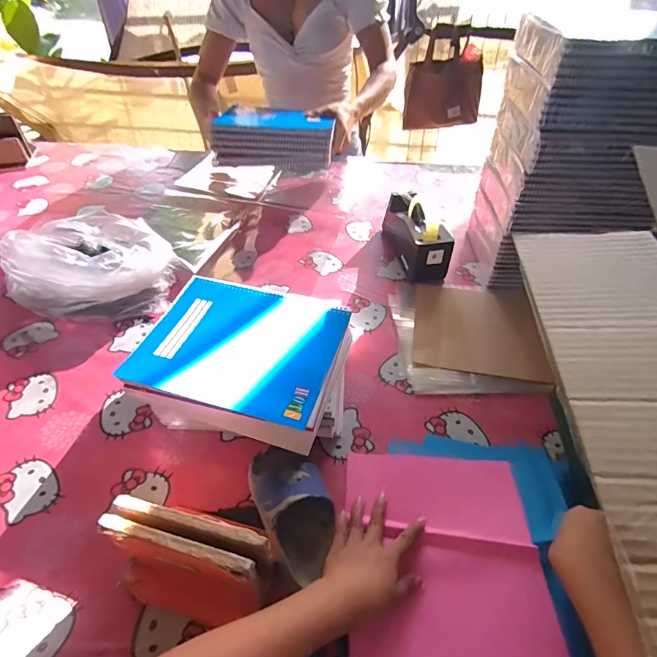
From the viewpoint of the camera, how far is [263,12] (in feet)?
3.56

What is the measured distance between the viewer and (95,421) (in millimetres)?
606

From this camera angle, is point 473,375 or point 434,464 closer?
point 434,464

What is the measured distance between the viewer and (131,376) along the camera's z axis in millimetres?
507

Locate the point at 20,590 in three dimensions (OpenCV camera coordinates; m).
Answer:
(-0.335, 0.285, 0.459)

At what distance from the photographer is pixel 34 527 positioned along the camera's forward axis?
0.51 metres

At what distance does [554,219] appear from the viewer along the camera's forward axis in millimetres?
713

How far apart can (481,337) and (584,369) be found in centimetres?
39.0

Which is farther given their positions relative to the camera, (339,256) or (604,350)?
(339,256)

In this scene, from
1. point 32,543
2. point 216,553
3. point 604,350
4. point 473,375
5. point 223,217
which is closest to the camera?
point 604,350

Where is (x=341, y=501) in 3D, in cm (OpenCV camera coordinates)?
(1.6, 21.5, 52.2)

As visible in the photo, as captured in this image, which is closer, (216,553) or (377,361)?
(216,553)

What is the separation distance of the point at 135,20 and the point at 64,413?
1619 mm

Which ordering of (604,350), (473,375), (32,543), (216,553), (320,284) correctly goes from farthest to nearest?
(320,284), (473,375), (32,543), (216,553), (604,350)

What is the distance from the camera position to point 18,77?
1788mm

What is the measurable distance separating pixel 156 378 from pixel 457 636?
1.419 feet

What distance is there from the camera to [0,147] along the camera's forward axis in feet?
3.66

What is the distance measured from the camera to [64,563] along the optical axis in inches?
18.74

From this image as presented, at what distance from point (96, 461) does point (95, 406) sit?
0.300 ft

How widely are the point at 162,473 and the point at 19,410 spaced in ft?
0.83

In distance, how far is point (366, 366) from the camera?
0.68 metres

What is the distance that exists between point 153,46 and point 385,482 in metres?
1.97

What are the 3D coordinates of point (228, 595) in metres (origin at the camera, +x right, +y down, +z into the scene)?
(-0.107, 0.287, 0.452)
